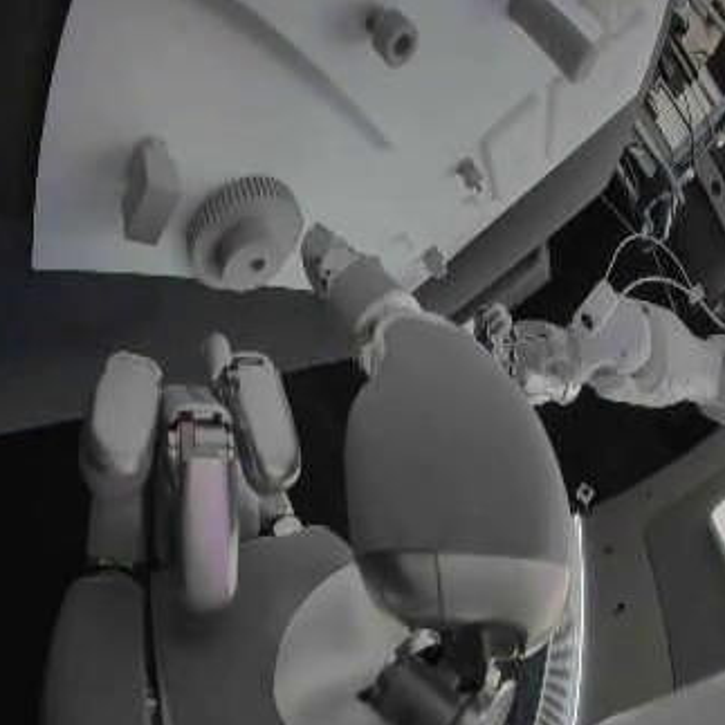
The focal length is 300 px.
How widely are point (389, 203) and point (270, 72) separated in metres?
0.122

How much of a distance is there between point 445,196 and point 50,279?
10.44 inches

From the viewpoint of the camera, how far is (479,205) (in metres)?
0.277

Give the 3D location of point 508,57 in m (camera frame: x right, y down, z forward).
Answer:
(0.085, -0.128, 0.123)

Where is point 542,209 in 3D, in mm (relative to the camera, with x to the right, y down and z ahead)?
(298, -192, 430)

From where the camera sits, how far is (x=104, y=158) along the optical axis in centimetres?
6.9

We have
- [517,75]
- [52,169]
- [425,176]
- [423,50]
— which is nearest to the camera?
[52,169]

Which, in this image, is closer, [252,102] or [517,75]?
[252,102]

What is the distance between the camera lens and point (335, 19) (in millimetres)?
70

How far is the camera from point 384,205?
0.195 metres

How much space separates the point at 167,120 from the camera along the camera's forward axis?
0.075m

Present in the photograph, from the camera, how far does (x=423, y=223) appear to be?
248 millimetres

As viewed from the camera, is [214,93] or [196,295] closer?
[214,93]

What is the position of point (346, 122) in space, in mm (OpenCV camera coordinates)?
(-4, -87, 121)

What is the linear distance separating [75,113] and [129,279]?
88 mm

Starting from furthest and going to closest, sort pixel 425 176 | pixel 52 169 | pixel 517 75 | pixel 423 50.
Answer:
pixel 425 176
pixel 517 75
pixel 423 50
pixel 52 169

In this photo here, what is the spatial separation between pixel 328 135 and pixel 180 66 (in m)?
0.071

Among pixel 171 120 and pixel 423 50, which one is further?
pixel 423 50

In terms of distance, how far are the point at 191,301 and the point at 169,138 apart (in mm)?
111

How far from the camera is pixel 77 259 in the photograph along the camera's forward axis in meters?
0.089

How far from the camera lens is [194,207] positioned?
11.3 cm

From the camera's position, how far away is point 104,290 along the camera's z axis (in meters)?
0.120

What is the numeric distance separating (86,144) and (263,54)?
6.6 centimetres
